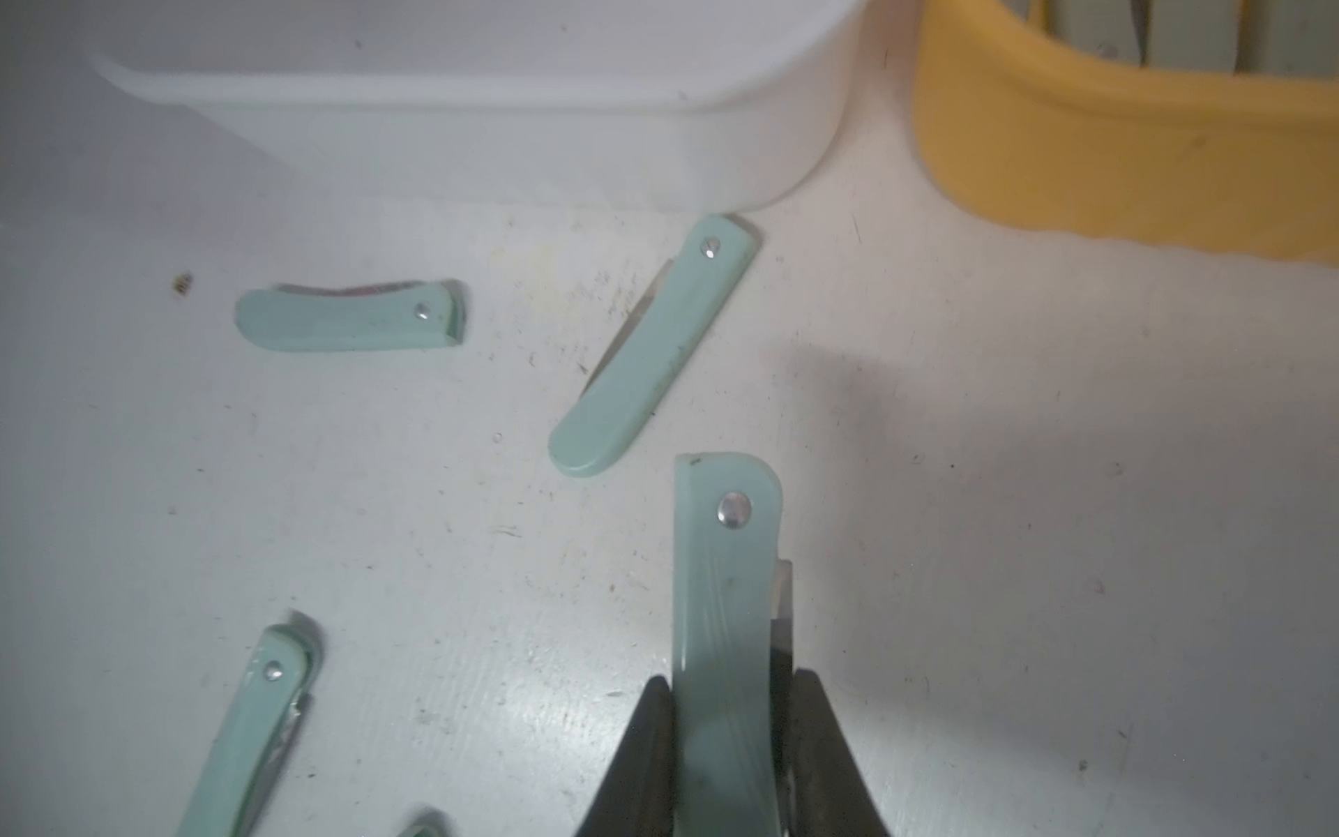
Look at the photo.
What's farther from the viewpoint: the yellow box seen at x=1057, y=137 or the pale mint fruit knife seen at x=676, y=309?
The pale mint fruit knife

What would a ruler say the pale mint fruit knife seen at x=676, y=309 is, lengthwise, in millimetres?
About 100 mm

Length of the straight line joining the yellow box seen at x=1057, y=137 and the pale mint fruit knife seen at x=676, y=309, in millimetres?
About 107 mm

